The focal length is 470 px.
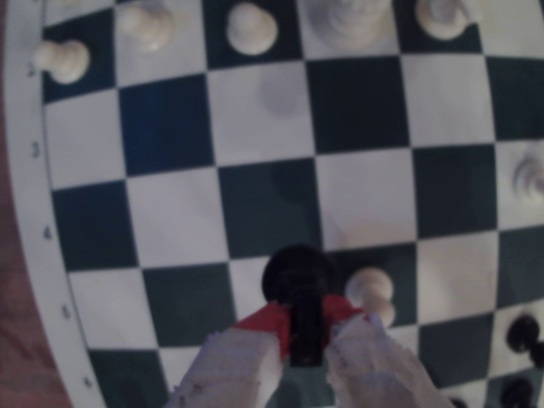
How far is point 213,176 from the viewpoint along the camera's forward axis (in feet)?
0.59

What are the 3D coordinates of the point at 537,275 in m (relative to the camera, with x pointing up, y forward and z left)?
(-0.032, 0.179, -0.121)

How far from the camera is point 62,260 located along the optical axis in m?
0.19

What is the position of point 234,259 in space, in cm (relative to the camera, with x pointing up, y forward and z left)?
(-2.2, 18.4, 1.5)

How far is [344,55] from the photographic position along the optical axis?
0.17 metres

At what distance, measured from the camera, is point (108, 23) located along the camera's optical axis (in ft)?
0.56

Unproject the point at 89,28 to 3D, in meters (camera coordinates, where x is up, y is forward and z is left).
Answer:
(0.076, 0.172, 0.078)

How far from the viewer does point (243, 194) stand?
18.0 centimetres

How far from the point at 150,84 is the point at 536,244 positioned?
179mm

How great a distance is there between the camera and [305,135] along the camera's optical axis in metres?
0.17

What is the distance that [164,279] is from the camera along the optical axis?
0.19m

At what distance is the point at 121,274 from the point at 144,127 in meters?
0.06

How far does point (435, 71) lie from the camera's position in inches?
6.65

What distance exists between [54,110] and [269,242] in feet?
0.36

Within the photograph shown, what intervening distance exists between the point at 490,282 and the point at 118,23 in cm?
18.2

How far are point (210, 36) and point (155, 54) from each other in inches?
0.92

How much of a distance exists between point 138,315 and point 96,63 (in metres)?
0.11

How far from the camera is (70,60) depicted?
6.50 inches
